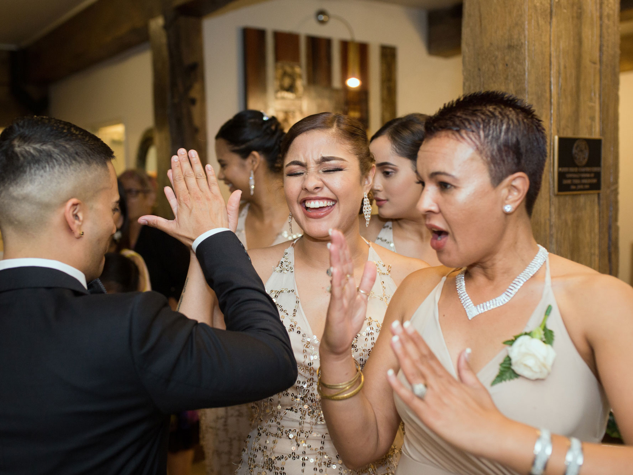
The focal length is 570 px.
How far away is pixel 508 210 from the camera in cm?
133

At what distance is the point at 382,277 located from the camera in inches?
80.8

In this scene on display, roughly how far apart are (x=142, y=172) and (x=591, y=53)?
2.96 metres

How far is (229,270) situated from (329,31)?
190 inches

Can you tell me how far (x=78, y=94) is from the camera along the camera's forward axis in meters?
7.19

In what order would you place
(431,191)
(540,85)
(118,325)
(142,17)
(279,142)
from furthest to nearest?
(142,17)
(279,142)
(540,85)
(431,191)
(118,325)

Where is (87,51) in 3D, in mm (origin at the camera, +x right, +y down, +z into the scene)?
(-2387, -1937, 5984)

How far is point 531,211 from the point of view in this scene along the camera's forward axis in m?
1.42

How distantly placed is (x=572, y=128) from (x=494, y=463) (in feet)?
4.95

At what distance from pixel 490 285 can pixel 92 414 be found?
37.8 inches

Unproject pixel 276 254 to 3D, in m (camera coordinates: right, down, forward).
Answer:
(-0.15, 0.06, 2.16)

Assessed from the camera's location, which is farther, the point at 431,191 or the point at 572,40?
the point at 572,40

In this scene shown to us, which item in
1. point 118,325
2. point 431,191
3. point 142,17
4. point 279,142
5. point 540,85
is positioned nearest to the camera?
point 118,325

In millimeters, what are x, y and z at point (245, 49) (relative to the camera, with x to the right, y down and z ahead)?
(-629, -1673, 5118)

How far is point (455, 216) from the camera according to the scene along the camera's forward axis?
133 cm

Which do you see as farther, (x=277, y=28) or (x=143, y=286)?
(x=277, y=28)

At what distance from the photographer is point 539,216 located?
2.28m

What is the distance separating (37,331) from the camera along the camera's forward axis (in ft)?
3.61

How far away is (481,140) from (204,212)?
725 millimetres

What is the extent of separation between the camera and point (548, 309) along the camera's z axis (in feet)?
4.25

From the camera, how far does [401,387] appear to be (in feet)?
3.74

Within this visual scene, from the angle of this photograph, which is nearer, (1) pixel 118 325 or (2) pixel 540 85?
(1) pixel 118 325

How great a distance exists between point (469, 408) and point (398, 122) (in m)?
1.79
